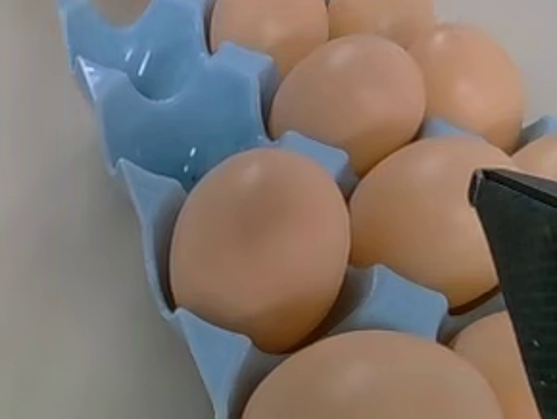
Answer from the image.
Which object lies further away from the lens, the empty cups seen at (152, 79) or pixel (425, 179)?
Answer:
The empty cups seen at (152, 79) sits farther back.
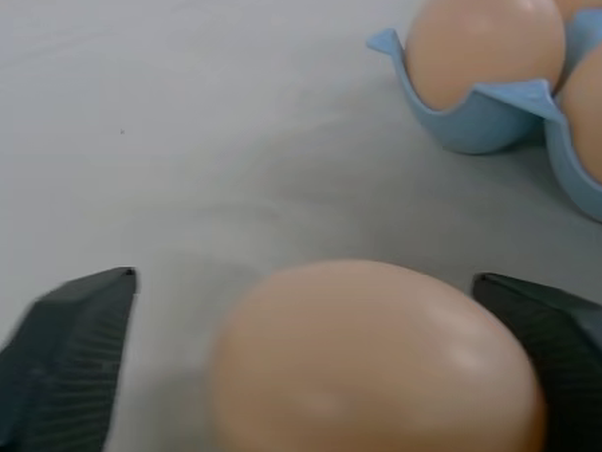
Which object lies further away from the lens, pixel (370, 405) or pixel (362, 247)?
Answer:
Pixel (362, 247) sits farther back.
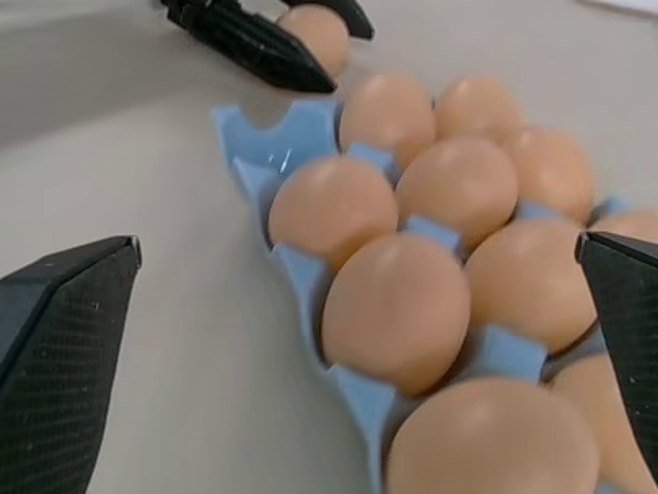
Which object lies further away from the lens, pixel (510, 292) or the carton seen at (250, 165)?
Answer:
The carton seen at (250, 165) sits farther back.
